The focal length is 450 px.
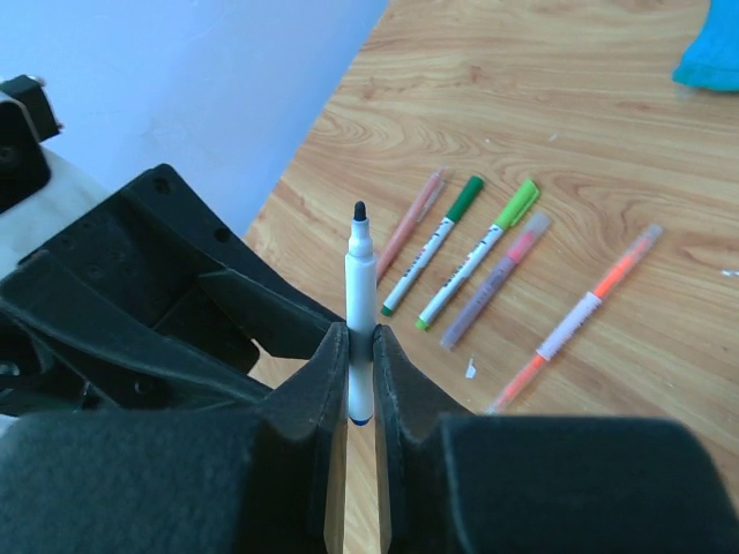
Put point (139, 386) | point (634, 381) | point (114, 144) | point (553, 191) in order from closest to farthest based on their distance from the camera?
point (139, 386) < point (634, 381) < point (553, 191) < point (114, 144)

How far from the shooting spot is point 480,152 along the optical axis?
398mm

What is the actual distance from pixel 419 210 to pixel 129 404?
11.86 inches

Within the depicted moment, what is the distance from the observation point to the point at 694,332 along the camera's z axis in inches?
9.07

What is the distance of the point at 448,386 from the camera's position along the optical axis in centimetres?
32.3

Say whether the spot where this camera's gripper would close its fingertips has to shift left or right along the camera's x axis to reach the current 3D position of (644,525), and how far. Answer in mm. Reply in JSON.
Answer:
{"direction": "right", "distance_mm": 25}

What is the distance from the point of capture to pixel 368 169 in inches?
20.52

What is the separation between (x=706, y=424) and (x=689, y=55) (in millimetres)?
211

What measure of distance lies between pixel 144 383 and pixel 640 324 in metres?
0.252

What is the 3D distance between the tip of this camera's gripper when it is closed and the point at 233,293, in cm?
6.6

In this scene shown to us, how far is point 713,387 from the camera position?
0.216m

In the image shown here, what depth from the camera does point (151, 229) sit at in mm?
189

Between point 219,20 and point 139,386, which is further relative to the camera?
point 219,20

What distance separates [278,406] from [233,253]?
0.118 meters

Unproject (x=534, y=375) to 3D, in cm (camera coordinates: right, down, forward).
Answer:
(10.5, 6.3, 28.0)

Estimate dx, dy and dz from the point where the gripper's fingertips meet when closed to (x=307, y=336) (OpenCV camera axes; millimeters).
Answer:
(-18, 6, 35)

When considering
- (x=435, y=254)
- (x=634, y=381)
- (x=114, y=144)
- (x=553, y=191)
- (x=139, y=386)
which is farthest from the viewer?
(x=114, y=144)

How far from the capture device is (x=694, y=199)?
0.257 metres

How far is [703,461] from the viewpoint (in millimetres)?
32

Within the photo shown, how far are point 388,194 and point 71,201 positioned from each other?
332mm

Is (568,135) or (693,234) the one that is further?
(568,135)

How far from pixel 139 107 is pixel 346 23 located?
340 millimetres

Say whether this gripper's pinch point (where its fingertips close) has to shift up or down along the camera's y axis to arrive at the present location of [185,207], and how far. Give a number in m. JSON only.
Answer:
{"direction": "up", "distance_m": 0.048}

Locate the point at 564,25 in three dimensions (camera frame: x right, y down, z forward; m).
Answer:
(0.173, -0.218, 0.389)

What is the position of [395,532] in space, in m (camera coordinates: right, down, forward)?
(0.004, 0.038, 0.066)

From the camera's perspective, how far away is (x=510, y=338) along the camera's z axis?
0.997 ft
